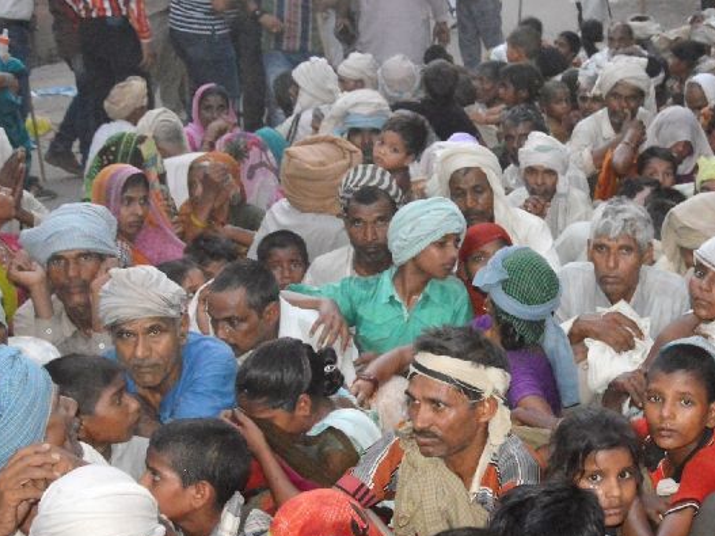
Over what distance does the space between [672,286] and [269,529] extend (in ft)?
8.45

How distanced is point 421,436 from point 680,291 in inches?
82.8

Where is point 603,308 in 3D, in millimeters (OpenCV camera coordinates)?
(1094, 182, 6053)

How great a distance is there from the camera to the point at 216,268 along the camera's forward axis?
6496 millimetres

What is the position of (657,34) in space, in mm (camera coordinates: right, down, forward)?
(3060, -2390, 13833)

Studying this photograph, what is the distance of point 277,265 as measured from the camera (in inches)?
251

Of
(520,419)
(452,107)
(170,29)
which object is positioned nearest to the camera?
(520,419)

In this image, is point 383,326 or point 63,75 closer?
point 383,326

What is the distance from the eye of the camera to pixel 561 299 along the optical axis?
596cm

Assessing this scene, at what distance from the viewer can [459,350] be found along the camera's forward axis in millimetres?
4180

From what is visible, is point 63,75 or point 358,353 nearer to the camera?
point 358,353

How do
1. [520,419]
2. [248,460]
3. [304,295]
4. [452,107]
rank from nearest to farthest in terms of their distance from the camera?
1. [248,460]
2. [520,419]
3. [304,295]
4. [452,107]

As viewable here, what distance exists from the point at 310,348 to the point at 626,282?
5.89ft

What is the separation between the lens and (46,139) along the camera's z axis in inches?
481

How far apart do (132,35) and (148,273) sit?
6090mm

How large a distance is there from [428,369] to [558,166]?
143 inches

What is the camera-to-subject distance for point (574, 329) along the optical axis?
5600 millimetres

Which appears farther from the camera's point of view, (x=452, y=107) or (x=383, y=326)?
(x=452, y=107)

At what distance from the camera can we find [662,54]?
40.8ft

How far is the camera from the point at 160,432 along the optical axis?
4063mm

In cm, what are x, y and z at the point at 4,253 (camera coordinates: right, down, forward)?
(-158, -7, 634)

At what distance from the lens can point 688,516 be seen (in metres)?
4.15

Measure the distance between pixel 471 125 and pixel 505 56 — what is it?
3.26 metres
